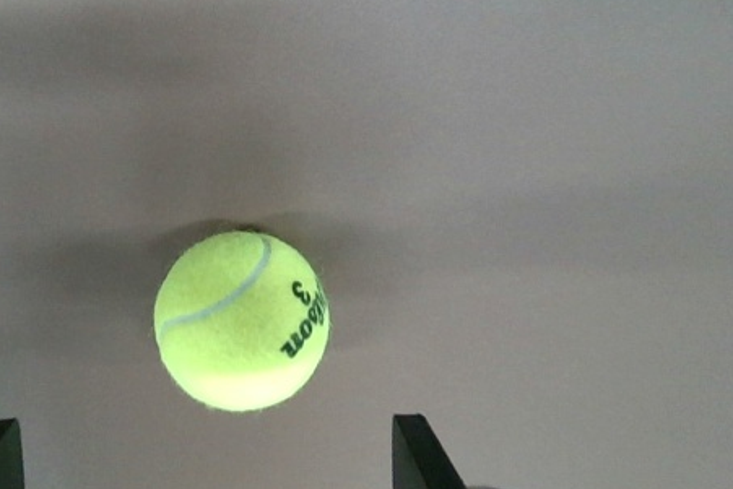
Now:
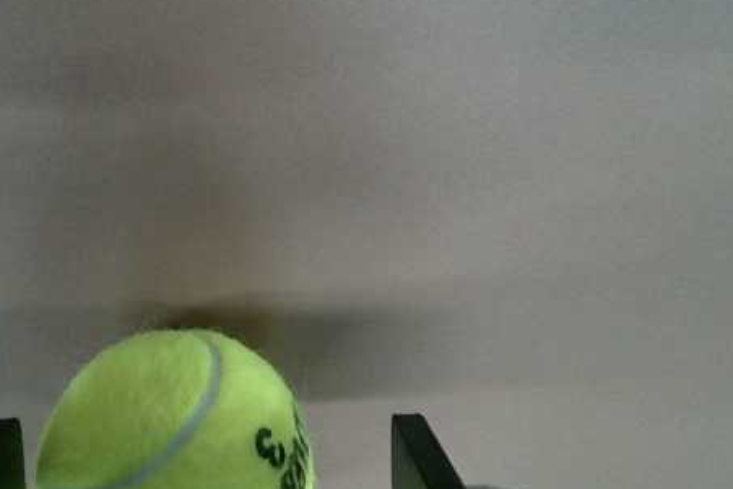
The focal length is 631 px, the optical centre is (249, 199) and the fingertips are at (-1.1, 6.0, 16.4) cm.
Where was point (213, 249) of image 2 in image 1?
[262, 182]
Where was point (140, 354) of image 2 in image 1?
[219, 241]
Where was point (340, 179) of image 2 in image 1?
[357, 133]
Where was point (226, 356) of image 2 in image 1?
[272, 242]
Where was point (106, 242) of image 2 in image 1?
[189, 179]
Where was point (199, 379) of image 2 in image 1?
[256, 253]
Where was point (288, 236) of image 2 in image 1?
[314, 173]
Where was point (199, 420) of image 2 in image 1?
[258, 274]
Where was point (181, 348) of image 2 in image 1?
[244, 238]
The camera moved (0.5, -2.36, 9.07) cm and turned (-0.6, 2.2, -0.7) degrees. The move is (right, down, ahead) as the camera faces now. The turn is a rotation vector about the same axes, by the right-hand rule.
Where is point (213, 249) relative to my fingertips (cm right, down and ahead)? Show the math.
In image 1: (262, 182)
Lens distortion: small
With the camera's turn undone = (262, 182) rotated by (0.6, -2.2, 0.7) degrees = (238, 175)
Shift in y = 175 - 249 = -74 px
Pixels from centre = 175 - 199 = -24 px
Depth = (focal length × move down - pixels from centre × move ahead) / shift = (631 × (-2.36) - (-24) × 9.07) / (-74) = (-1489.16 - (-217.68)) / (-74) = -1271.48 / (-74) = 17.2 cm
Right of the camera = (x - centre x) × depth / focal length = (213 - 249) × 17.2 / 631 = -1.0 cm
Down from the camera = (y - centre y) × depth / focal length = (249 - 199) × 17.2 / 631 = 1.4 cm
From the fingertips = (right, down, depth) - fingertips = (-1.0, 1.4, 17.2) - (-1.1, 6.0, 16.4) = (0.1, -4.6, 0.8) cm
Between the fingers? no
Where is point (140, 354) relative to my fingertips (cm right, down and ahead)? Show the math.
In image 1: (219, 241)
Lens distortion: small
With the camera's turn undone = (219, 241) rotated by (0.6, -2.2, 0.7) degrees = (194, 234)
Shift in y = 234 - 354 = -120 px
Pixels from centre = 234 - 199 = 35 px
Depth = (focal length × move down - pixels from centre × move ahead) / shift = (631 × (-2.36) - 35 × 9.07) / (-120) = (-1489.16 - 317.45) / (-120) = -1806.61 / (-120) = 15.1 cm
Right of the camera = (x - centre x) × depth / focal length = (140 - 249) × 15.1 / 631 = -2.6 cm
Down from the camera = (y - centre y) × depth / focal length = (354 - 199) × 15.1 / 631 = 3.7 cm
From the fingertips = (right, down, depth) - fingertips = (-2.6, 3.7, 15.1) - (-1.1, 6.0, 16.4) = (-1.5, -2.3, -1.3) cm
Between the fingers? no
